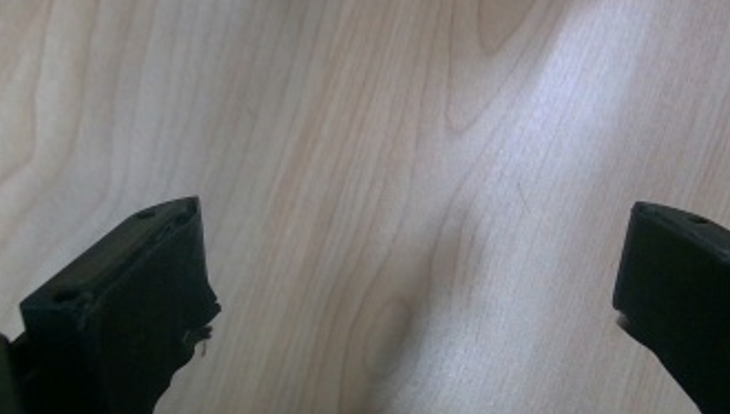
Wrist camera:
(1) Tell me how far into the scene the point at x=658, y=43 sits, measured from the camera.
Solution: 6.1 in
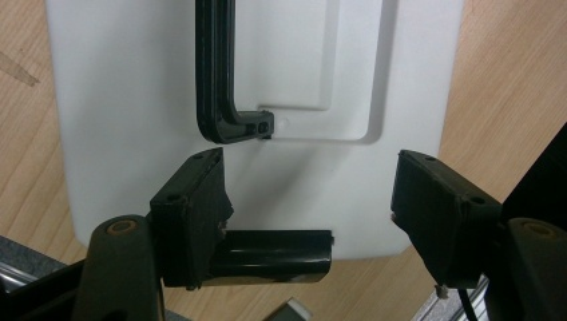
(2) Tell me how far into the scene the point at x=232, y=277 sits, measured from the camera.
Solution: 5.5 in
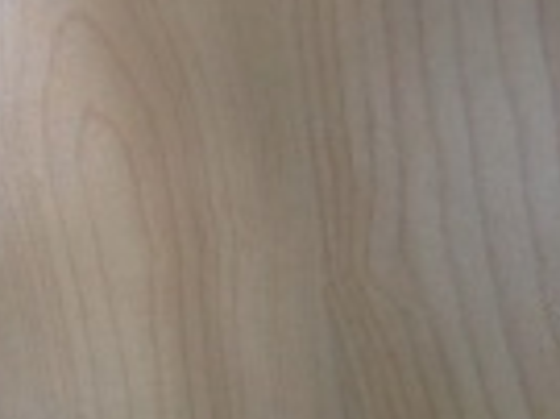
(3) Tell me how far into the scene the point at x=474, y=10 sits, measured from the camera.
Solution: 7.9 in
